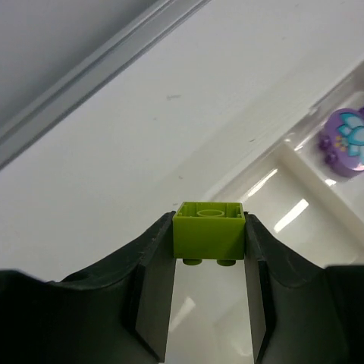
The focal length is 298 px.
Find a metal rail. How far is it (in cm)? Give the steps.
Position in the image: (76, 83)
Opposite edges: (73, 68), (93, 93)
Size in pixels = sqrt((93 - 73)**2 + (93 - 68)**2) = 32 px
Actual size ~ 3.8 cm
Distance = focal length * actual size / size in pixels = 298 * 3.8 / 32 = 35.4 cm
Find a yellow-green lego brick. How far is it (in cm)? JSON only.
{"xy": [209, 234], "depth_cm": 12.9}
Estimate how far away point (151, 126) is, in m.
0.331
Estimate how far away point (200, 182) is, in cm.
31.7
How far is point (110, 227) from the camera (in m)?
0.320
